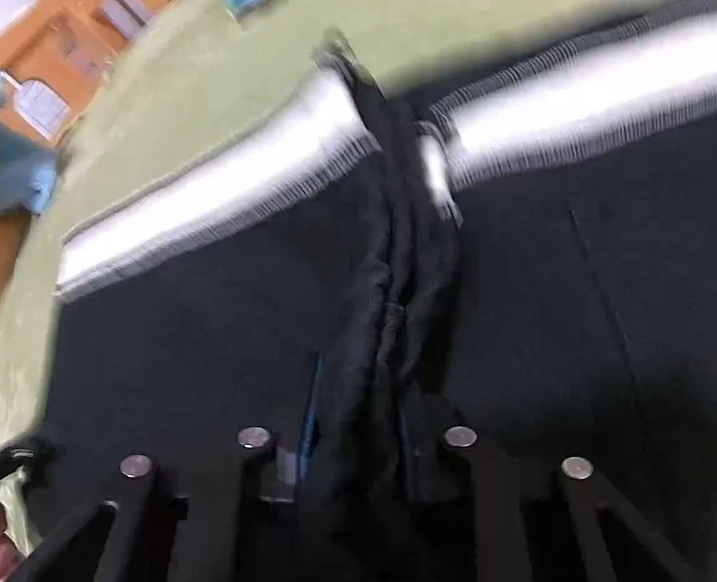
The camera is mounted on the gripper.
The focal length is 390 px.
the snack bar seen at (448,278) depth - Not in view.
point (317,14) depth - 315 mm.
